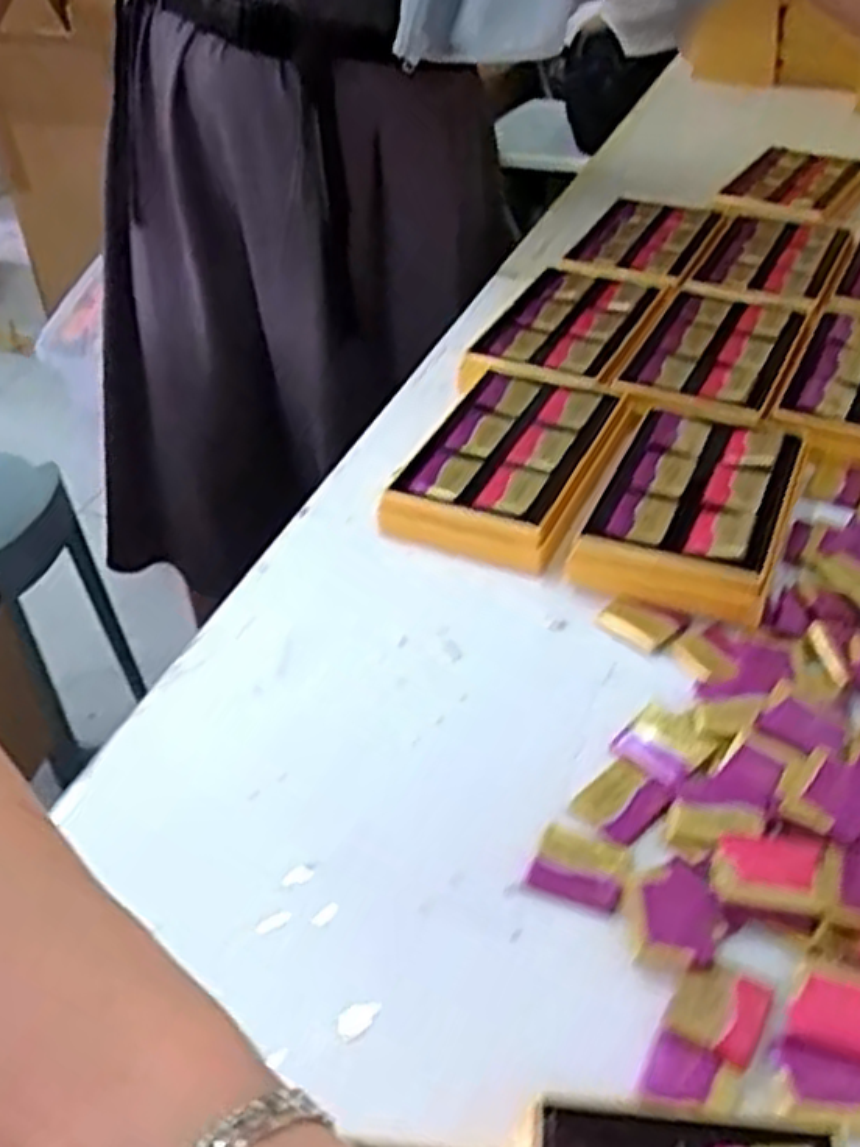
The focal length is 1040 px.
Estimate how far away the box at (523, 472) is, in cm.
65.4
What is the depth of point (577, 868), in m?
0.44
